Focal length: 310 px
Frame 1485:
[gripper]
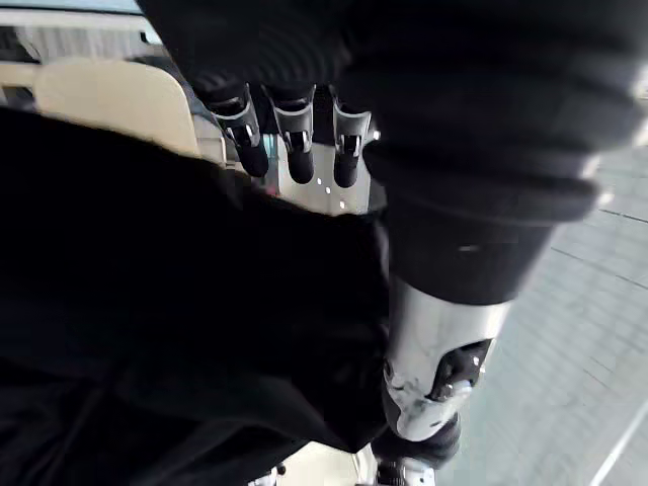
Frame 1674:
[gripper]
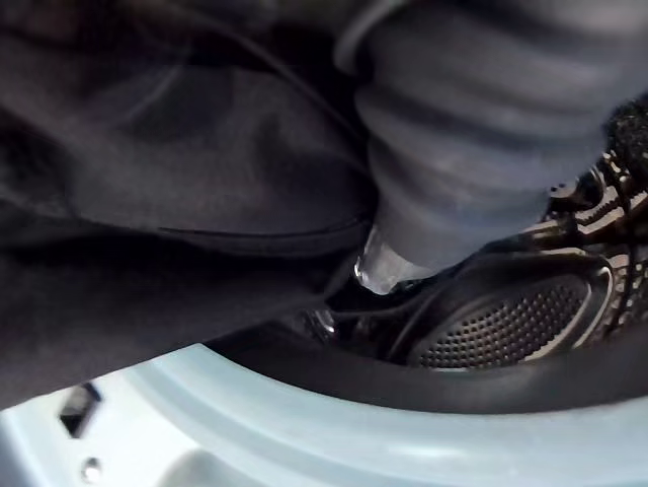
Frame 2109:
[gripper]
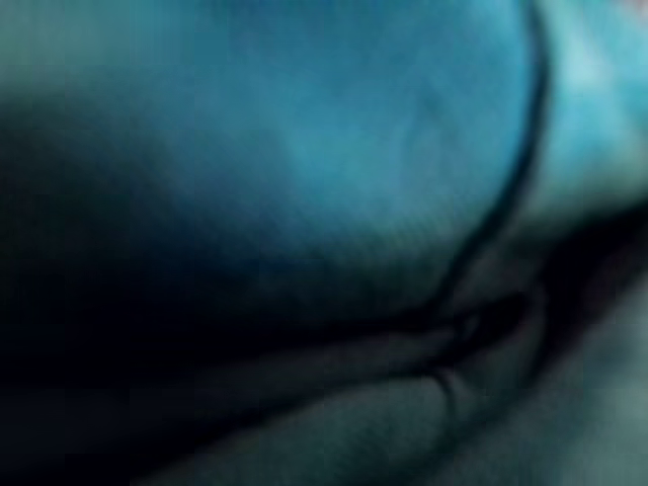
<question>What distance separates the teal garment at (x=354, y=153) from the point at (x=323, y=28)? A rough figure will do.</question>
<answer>2 cm</answer>
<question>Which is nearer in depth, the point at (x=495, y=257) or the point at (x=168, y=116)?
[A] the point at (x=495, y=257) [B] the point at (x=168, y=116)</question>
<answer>B</answer>
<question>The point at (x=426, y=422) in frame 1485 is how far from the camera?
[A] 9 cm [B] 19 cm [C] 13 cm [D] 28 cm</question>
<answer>A</answer>
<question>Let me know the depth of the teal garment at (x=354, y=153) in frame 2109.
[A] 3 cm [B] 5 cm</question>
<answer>B</answer>
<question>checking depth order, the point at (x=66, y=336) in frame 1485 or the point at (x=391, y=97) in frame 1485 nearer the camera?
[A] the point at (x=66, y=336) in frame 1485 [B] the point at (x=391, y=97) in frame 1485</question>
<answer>B</answer>
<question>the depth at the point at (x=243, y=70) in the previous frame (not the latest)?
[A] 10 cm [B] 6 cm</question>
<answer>B</answer>
